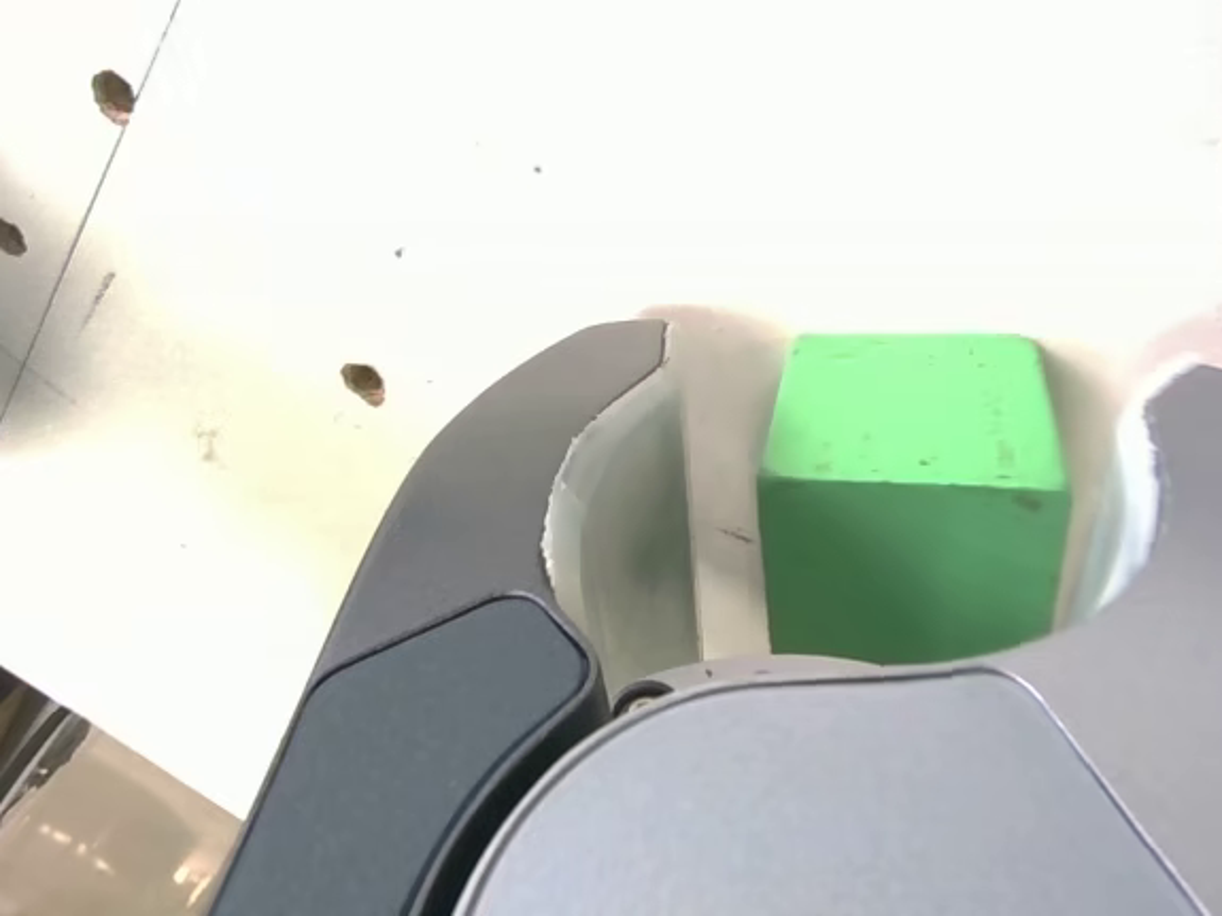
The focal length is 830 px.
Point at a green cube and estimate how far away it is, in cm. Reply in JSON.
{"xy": [914, 492], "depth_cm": 10.6}
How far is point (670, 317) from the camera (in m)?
0.148
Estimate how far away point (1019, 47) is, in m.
0.112
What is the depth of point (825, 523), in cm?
11.2
